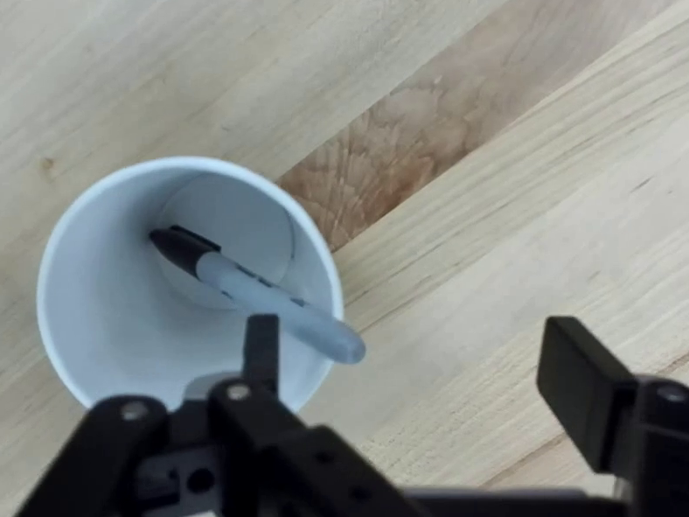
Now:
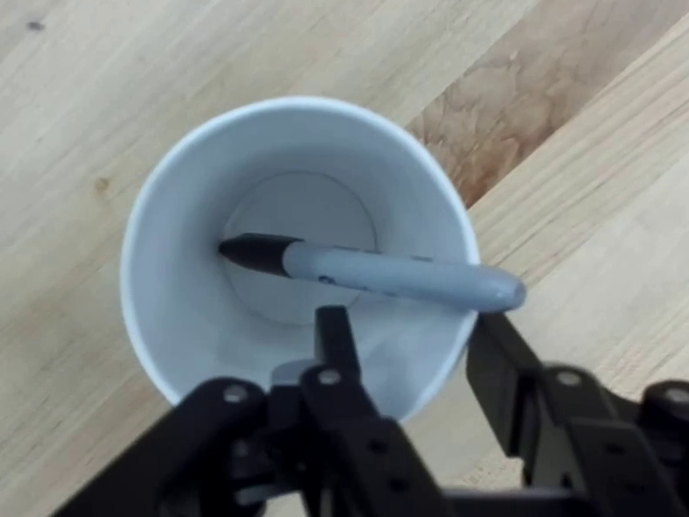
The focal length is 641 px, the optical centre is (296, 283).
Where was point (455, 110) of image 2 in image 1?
[378, 126]
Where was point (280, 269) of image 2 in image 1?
[194, 273]
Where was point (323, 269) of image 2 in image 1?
[225, 286]
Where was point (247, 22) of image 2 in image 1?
[191, 23]
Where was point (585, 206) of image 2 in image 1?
[487, 224]
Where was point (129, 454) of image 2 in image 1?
on the gripper
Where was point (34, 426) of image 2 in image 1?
out of view
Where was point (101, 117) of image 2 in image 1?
[49, 101]
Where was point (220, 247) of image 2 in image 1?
[150, 235]
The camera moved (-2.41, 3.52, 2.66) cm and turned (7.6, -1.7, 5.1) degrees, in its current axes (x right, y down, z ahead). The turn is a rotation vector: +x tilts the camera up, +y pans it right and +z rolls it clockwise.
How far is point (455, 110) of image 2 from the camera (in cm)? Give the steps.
Same point in image 1: (378, 126)
Lens distortion: small
Without the rotation = (378, 126) rotated by (-7.6, 1.7, -5.1) degrees = (385, 206)
Disparity in y = 206 - 110 = 96 px
Pixels from centre = 206 - 283 = -77 px
Depth = (focal length × move down - pixels from centre × move ahead) / disparity = (641 × 3.52 - (-77) × 2.66) / 96 = (2256.32 - (-204.82)) / 96 = 2461.14 / 96 = 25.6 cm
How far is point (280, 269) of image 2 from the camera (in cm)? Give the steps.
Same point in image 1: (194, 273)
Lens distortion: small
Without the rotation = (194, 273) rotated by (-7.6, 1.7, -5.1) degrees = (216, 366)
Disparity in y = 366 - 269 = 97 px
Pixels from centre = 366 - 283 = 83 px
Depth = (focal length × move down - pixels from centre × move ahead) / disparity = (641 × 3.52 - 83 × 2.66) / 97 = (2256.32 - 220.78) / 97 = 2035.54 / 97 = 21.0 cm
